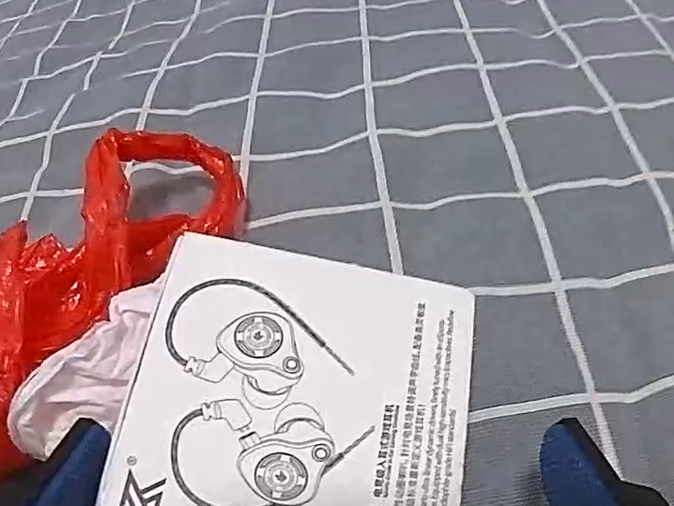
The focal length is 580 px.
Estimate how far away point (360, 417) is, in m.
0.113
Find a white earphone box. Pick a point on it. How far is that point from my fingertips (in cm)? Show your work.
Where the fingertips would meet: at (337, 433), depth ≈ 12.9 cm
White earphone box: at (289, 435), depth ≈ 10.9 cm
Forward = object depth - fingertip depth = 10.9 - 12.9 = -2.0 cm
Right of the fingertips ≈ -0.9 cm
Down from the fingertips ≈ -0.5 cm
Straight-line distance = √(forward² + right² + down²) = √((-2.0)² + (-0.9)² + (-0.5)²) = 2.2 cm
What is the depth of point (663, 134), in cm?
20.0
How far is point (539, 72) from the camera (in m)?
0.230
